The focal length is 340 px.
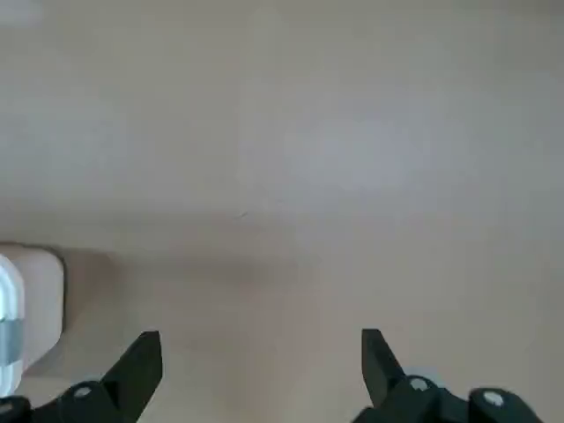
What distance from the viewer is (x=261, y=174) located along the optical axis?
0.60 meters

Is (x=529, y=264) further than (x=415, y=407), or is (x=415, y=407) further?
(x=529, y=264)

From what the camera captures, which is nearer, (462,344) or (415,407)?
(415,407)

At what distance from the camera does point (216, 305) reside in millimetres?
631

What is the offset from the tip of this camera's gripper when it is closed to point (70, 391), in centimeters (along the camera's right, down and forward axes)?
(-5.4, -0.2, -5.6)

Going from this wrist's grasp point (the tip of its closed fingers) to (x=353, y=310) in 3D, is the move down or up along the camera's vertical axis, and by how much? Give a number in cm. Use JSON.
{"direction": "down", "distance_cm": 12.5}

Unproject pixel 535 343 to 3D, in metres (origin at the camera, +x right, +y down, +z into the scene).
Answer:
(0.465, 0.240, 0.624)

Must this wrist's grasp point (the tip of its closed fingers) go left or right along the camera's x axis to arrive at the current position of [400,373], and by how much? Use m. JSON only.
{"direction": "right", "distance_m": 0.049}

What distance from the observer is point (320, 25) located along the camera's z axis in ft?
1.89

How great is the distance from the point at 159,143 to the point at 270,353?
434 mm

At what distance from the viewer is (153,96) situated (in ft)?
1.93

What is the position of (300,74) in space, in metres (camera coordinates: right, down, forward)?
(0.030, -0.237, 0.582)

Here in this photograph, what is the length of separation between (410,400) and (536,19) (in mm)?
719

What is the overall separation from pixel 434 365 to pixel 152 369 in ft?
2.11

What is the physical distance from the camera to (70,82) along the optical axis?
58.9cm

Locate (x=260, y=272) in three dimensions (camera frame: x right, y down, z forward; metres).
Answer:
(-0.041, 0.109, 0.623)

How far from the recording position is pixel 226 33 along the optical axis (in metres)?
0.58

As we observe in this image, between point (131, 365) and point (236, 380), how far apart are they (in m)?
0.59

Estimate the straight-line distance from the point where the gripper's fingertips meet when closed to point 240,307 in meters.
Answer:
0.49

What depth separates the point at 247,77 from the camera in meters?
0.58

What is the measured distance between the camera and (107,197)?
0.61 meters

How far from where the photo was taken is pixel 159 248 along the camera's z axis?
2.036 feet

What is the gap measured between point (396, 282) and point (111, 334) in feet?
1.77

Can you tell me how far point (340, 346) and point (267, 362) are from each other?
141 mm
